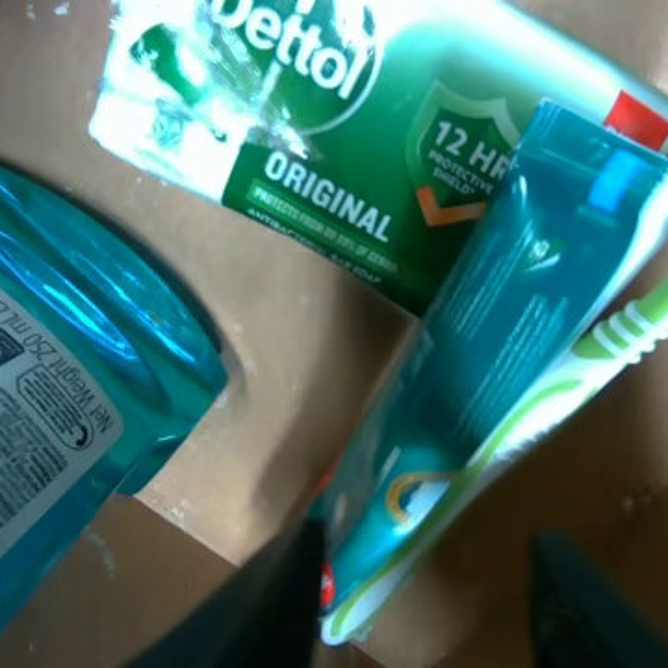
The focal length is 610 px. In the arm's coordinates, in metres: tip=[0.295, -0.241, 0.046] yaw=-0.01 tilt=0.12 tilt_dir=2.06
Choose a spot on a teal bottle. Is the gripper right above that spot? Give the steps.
Teal bottle: pixel (26, 377)
Spot straight below the gripper: (417, 542)
Gap right in the image ≈ -0.056 m
Gap up in the image ≈ 0.029 m
Image right, in the arm's axes = (cos(yaw), sin(yaw)) = (cos(-0.01), sin(-0.01)) = (1.000, -0.010)
Image up, in the arm's axes = (-sin(yaw), cos(yaw)) = (0.010, 1.000)
Move = gap right × image right + gap up × image up = -0.056 × (1.000, -0.010) + 0.029 × (0.010, 1.000) = (-0.056, 0.030) m
Target = tip + move = (0.295, -0.241) + (-0.056, 0.030) = (0.239, -0.211) m
Length of the move = √((-0.056)² + 0.030²) = 0.064 m
Lined up (within 0.02 m)? 0.064 ≥ 0.02, so no
